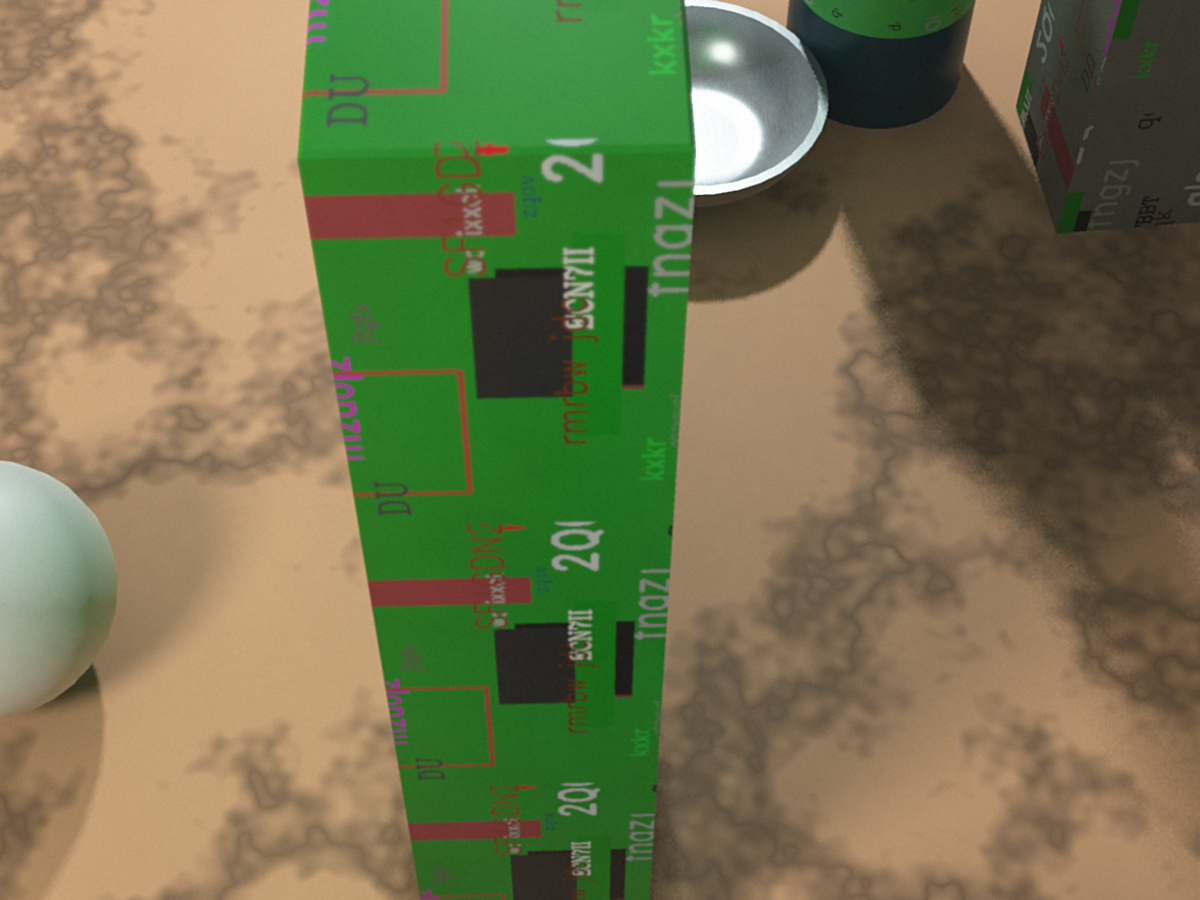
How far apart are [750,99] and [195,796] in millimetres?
293

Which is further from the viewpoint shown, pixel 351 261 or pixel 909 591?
pixel 909 591

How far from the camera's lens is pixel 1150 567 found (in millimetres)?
568

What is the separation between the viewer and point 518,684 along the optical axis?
38.0 cm

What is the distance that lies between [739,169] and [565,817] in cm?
28.4

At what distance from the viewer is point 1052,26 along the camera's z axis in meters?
0.625

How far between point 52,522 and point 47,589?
0.058 feet

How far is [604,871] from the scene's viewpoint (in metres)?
0.450

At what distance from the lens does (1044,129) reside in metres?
0.642

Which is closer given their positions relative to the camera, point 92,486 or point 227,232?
point 92,486

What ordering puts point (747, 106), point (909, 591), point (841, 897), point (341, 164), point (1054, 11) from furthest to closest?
1. point (747, 106)
2. point (1054, 11)
3. point (909, 591)
4. point (841, 897)
5. point (341, 164)

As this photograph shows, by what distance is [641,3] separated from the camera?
0.919 feet

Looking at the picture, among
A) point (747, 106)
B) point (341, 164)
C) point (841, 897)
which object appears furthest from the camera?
point (747, 106)

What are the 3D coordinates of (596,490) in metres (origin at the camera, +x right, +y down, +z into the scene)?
(-0.001, 0.007, 0.328)

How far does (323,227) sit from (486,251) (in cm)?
2.3

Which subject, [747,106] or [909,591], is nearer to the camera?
[909,591]

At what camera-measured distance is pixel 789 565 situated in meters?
0.568

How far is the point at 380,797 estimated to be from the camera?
52.6cm

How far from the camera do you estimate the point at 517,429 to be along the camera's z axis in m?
0.314

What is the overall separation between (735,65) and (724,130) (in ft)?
0.082

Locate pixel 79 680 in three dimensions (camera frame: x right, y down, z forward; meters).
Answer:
(-0.140, 0.062, 0.545)

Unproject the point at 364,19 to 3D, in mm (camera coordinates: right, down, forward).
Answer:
(-32, -59, 278)

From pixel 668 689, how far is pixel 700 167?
0.189m
